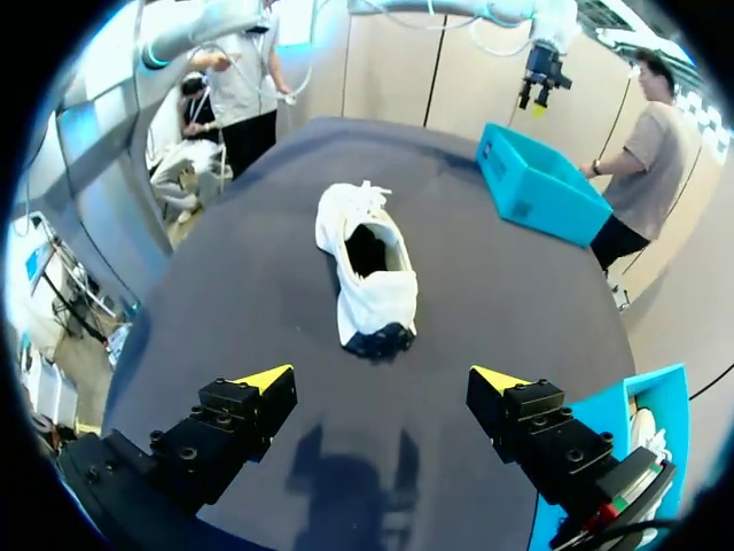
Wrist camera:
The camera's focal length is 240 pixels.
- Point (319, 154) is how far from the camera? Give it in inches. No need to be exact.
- About 23 inches.
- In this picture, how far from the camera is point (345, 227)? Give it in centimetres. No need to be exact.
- About 25 centimetres.
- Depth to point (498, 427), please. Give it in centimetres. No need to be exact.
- About 8 centimetres.
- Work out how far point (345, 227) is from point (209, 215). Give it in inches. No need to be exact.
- About 15 inches.
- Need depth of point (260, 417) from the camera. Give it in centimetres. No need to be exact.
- About 8 centimetres.
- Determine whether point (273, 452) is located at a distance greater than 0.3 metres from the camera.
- No.
